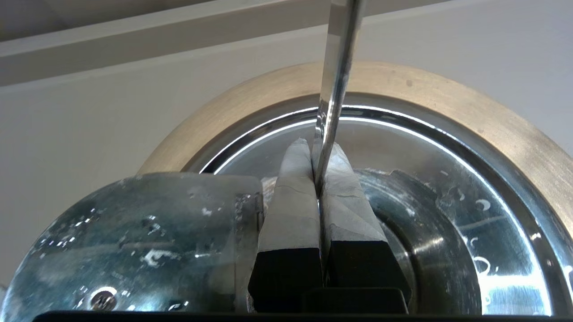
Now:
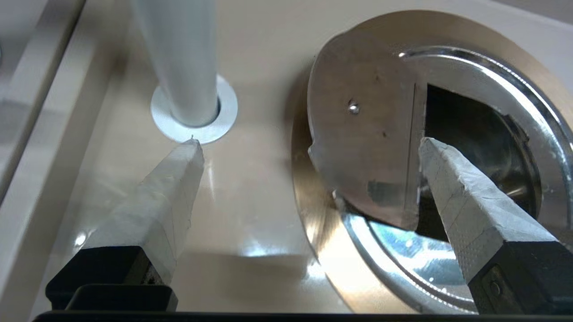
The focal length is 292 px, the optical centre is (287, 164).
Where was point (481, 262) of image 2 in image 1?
on the gripper
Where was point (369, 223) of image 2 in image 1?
out of view
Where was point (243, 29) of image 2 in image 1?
[42, 199]
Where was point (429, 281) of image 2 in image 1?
out of view
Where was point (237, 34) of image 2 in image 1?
[35, 209]
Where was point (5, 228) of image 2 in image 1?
out of view
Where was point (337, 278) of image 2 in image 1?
out of view
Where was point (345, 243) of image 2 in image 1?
out of view
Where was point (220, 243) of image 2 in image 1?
out of view
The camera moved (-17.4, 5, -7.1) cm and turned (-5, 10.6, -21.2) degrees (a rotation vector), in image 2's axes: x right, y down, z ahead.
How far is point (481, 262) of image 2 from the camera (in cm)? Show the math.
Same point in image 1: it moves with the camera, so can't triangulate
Estimated depth ≈ 8.6 cm
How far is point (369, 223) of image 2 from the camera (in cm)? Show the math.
Same point in image 1: out of view, so can't triangulate
Estimated depth ≈ 20.8 cm
